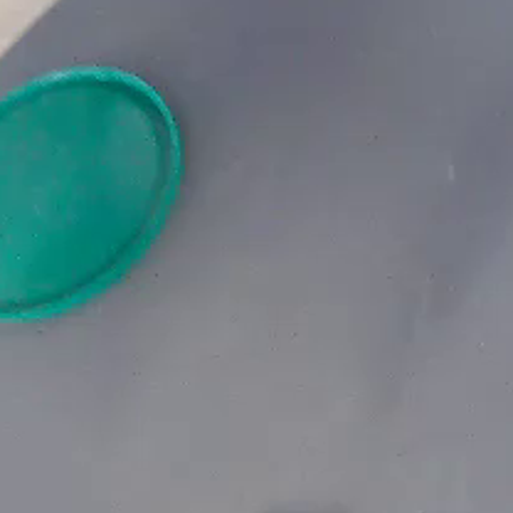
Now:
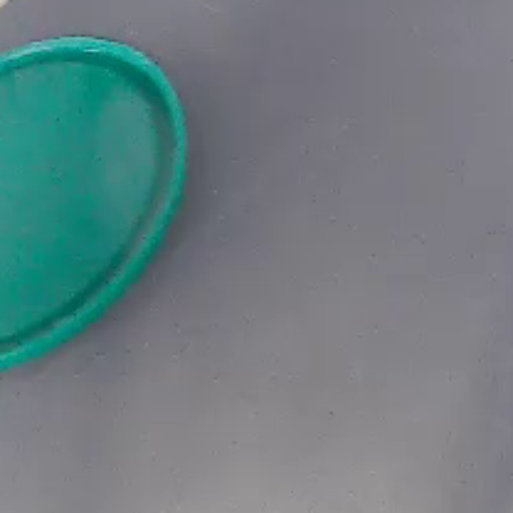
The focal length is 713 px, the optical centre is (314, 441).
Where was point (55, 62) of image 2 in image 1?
[73, 88]
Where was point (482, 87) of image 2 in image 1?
[401, 76]
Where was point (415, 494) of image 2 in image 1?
[358, 377]
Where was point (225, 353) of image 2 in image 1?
[216, 288]
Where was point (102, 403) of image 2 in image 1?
[130, 330]
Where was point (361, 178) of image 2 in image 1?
[308, 156]
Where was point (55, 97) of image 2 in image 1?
[75, 112]
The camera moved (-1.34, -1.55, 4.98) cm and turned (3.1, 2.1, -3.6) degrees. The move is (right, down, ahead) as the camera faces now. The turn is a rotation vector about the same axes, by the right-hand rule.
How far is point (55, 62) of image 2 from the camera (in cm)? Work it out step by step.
Match in image 1: (73, 88)
Lens distortion: too large to triangulate
Estimated depth ≈ 13.2 cm
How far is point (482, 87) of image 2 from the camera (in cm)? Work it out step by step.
Match in image 1: (401, 76)
Lens distortion: too large to triangulate
Estimated depth ≈ 13.8 cm
